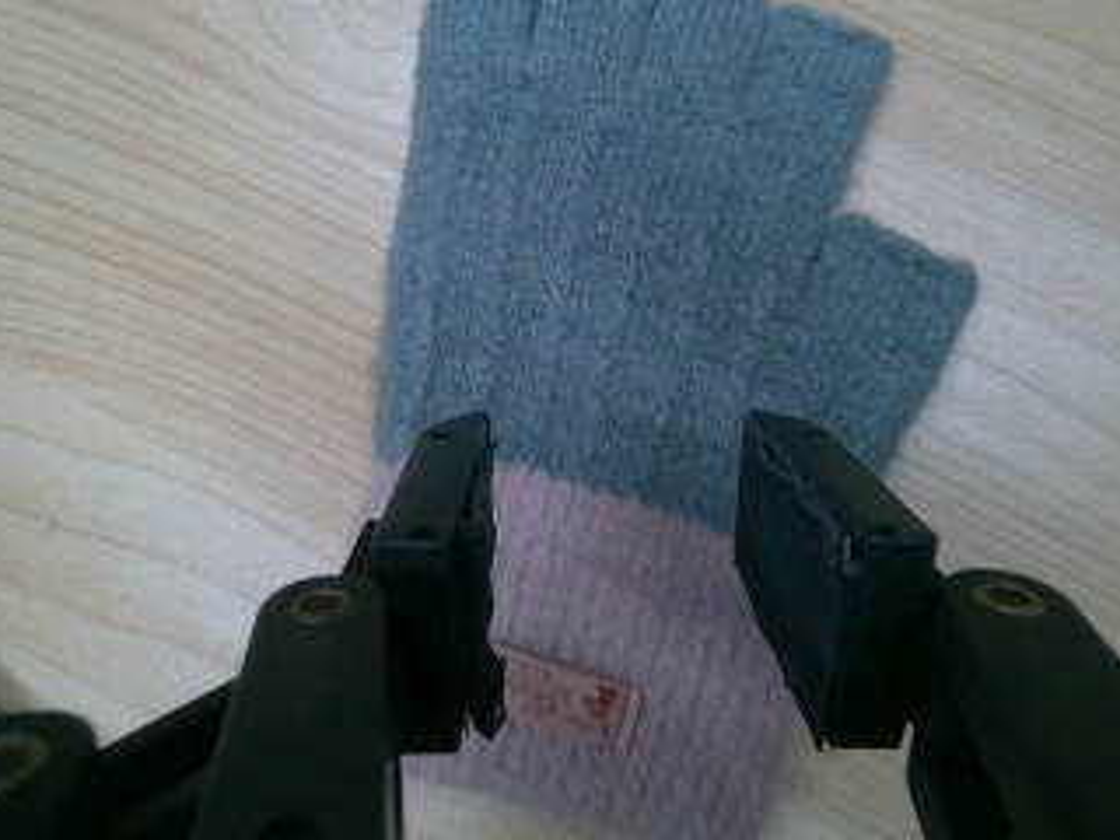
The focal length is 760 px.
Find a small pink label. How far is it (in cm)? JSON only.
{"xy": [565, 698], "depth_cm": 14.3}
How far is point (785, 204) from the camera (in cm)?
14.5
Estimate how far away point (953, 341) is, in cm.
14.0
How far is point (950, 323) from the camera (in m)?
0.14
